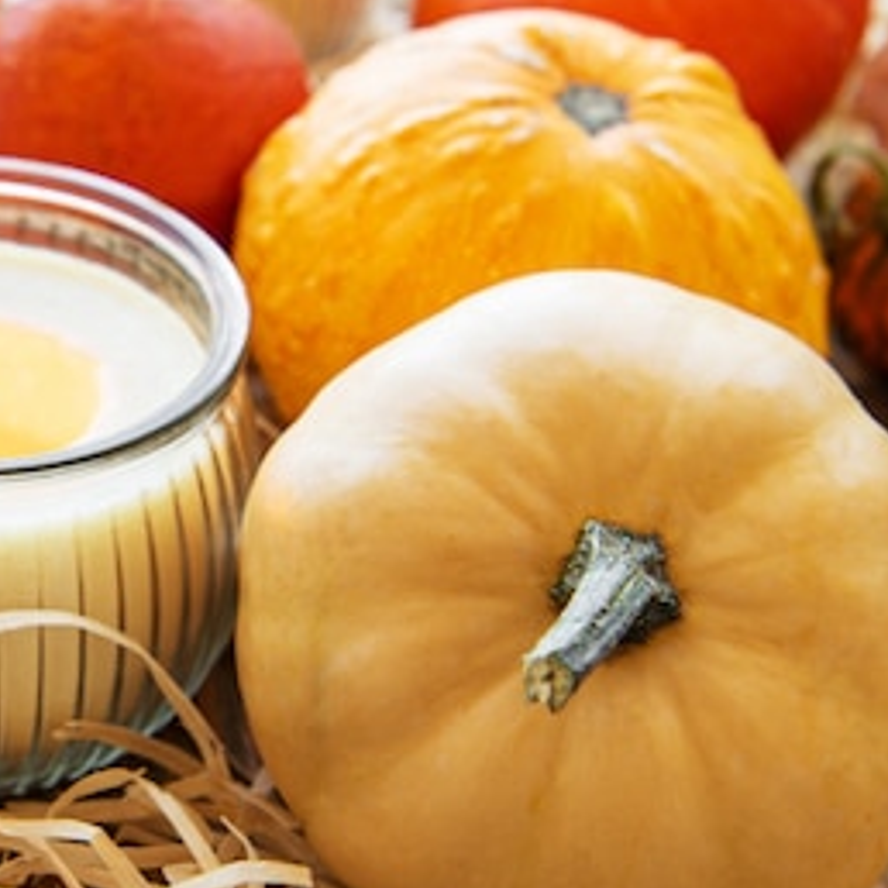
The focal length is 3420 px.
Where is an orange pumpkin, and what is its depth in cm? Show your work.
Location: (511, 191)
Edges: (242, 218), (779, 163)
Apparent size = √((779 - 242)² + (218 - 163)²) = 540 px
True size ≈ 9.1 cm
Distance from the camera = focal length · true size / apparent size = 3420 · 9.1 / 540 = 57.6 cm
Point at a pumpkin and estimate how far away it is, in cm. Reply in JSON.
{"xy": [645, 638], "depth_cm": 48.6}
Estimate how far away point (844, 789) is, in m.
0.488
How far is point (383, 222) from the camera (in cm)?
57.5
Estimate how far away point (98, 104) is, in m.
0.614
